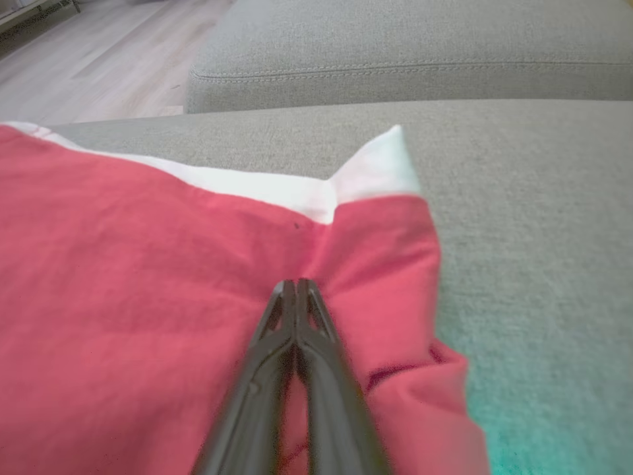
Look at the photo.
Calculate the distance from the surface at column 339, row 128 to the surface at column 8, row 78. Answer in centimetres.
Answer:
about 206.6 cm
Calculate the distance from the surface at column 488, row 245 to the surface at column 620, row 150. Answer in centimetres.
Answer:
about 10.3 cm
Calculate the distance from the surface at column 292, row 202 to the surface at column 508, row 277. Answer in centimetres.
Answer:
about 7.7 cm
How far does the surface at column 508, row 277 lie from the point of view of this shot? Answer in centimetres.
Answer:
about 10.8 cm
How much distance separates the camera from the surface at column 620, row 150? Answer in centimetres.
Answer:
about 16.1 cm
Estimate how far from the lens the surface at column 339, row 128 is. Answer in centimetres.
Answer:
about 18.9 cm
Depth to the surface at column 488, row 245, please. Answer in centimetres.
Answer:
about 11.8 cm
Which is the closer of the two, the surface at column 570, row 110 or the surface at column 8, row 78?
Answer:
the surface at column 570, row 110
